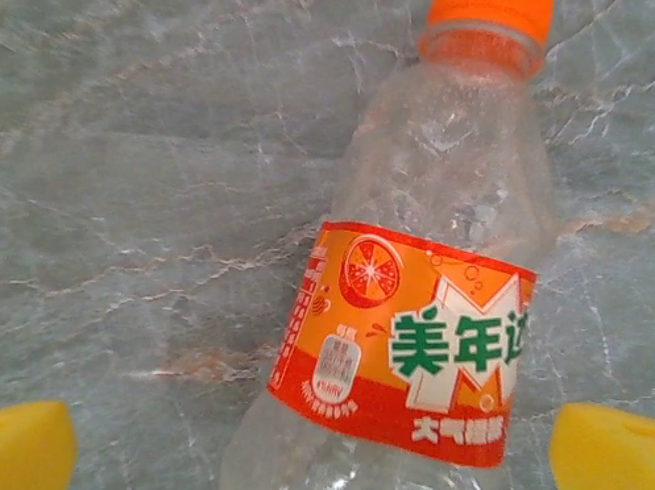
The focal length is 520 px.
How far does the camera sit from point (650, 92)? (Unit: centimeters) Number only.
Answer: 16
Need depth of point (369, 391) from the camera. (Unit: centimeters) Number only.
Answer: 10
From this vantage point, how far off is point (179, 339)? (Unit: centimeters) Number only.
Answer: 16
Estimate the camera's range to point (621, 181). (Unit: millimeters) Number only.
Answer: 161
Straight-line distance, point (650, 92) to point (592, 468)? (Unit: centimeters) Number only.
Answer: 13
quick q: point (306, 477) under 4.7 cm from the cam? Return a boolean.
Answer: False
